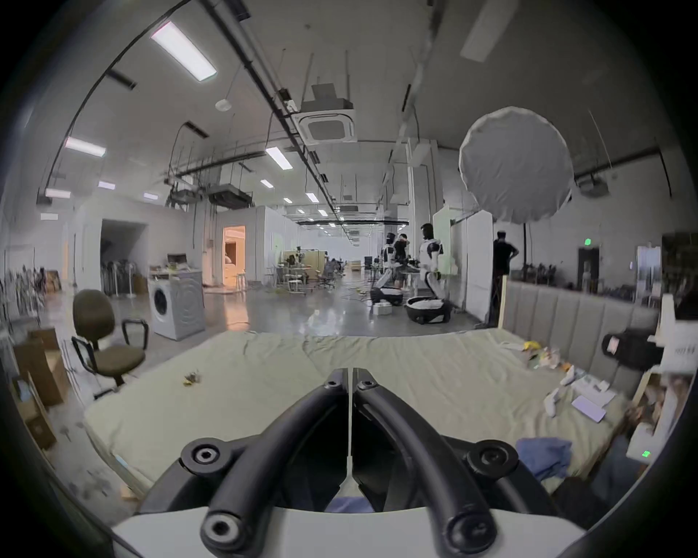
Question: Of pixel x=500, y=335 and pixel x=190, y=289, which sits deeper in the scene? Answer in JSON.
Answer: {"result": "pixel x=190, y=289"}

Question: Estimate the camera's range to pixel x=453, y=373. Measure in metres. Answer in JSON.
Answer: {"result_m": 0.77}

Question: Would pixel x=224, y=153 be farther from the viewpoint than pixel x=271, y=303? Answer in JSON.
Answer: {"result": true}

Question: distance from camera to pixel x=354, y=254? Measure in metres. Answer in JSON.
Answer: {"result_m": 7.80}

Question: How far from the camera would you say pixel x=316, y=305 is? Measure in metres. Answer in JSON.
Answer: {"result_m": 4.57}

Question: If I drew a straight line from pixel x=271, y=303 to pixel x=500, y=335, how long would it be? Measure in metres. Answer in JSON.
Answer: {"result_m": 4.60}

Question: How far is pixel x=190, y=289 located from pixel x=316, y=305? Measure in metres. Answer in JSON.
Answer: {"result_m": 2.79}

